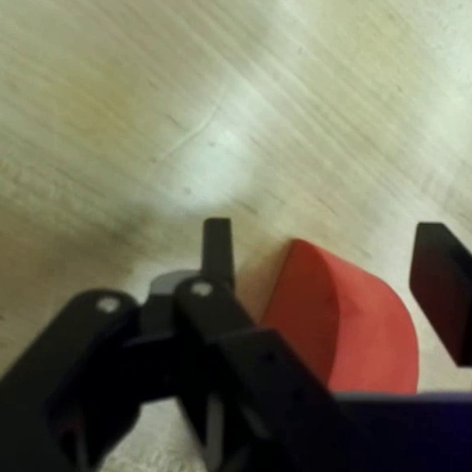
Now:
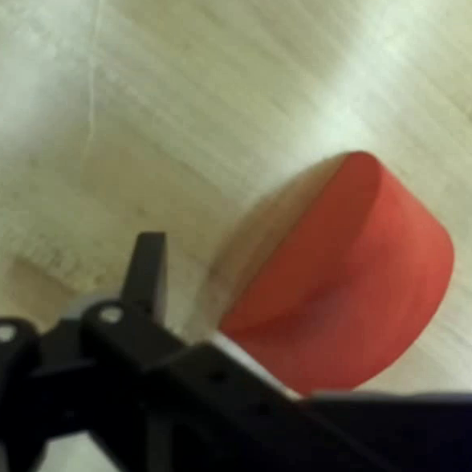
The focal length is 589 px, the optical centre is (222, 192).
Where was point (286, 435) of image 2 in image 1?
on the gripper
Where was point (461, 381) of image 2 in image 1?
hidden
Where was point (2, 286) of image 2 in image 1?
out of view
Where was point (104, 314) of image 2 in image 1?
on the gripper
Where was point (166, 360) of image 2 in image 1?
on the gripper
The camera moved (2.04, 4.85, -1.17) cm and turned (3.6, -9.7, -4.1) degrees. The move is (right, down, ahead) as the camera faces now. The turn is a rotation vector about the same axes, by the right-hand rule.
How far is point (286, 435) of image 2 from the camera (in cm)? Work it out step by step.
Same point in image 1: it moves with the camera, so can't triangulate
Depth ≈ 7.7 cm
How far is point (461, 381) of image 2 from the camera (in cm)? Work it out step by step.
Same point in image 1: hidden, so can't triangulate
Depth ≈ 23.5 cm
